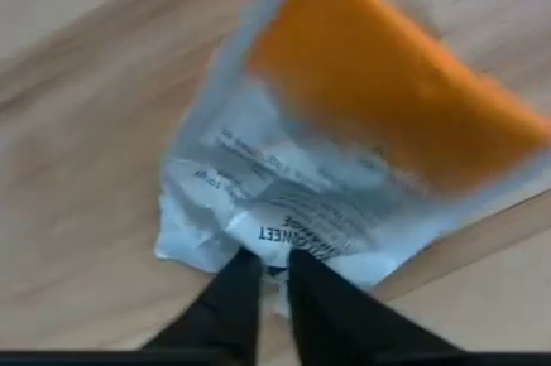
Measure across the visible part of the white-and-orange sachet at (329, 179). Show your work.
Physical span ≈ 5.5 cm
Edge pixels: (268, 265), (432, 38)
Span in pixels = √((432 - 268)² + (265 - 38)²) = 280 px
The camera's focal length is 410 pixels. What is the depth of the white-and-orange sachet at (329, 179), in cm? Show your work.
Distance = focal length × physical span / span in pixels = 410 × 5.5 / 280 = 8.1 cm
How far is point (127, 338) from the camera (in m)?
0.100
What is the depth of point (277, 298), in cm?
9.5
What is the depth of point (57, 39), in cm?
7.5
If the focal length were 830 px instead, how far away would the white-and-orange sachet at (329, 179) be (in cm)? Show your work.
Distance = focal length × physical span / span in pixels = 830 × 5.5 / 280 = 16.3 cm
